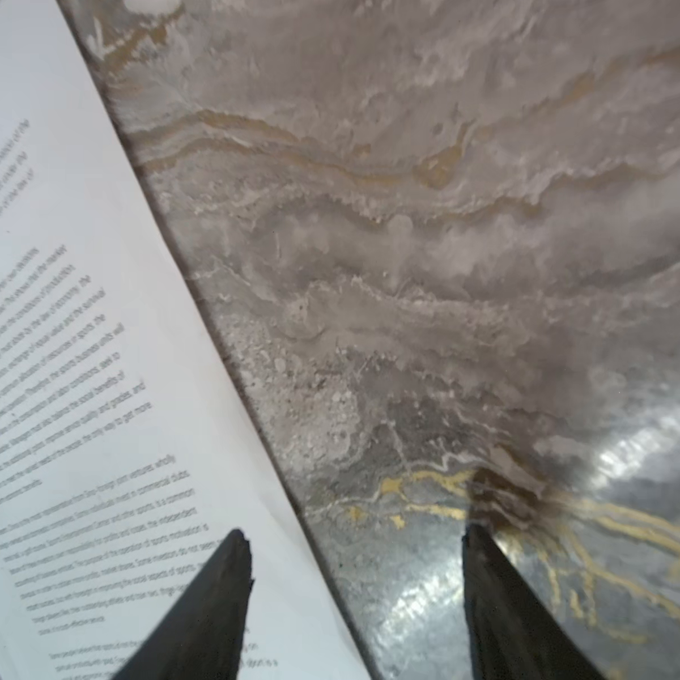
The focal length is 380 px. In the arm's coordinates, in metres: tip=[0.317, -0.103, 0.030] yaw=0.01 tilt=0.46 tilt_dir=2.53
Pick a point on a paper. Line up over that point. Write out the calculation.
Paper: at (32, 386)
Spot straight below the gripper: (370, 505)
Error right in the image: about -0.144 m
Error up in the image: about 0.016 m
Image right, in the arm's axes = (cos(yaw), sin(yaw)) = (cos(0.01), sin(0.01)) = (1.000, 0.010)
Image up, in the arm's axes = (-sin(yaw), cos(yaw)) = (-0.010, 1.000)
Move = error right * image right + error up * image up = -0.144 * (1.000, 0.010) + 0.016 * (-0.010, 1.000) = (-0.144, 0.015) m
Target = tip + move = (0.317, -0.103) + (-0.144, 0.015) = (0.173, -0.088) m
Length of the move = sqrt((-0.144)^2 + 0.015^2) = 0.145 m
Lined up before the move (within 0.02 m)? 0.145 >= 0.02, so no
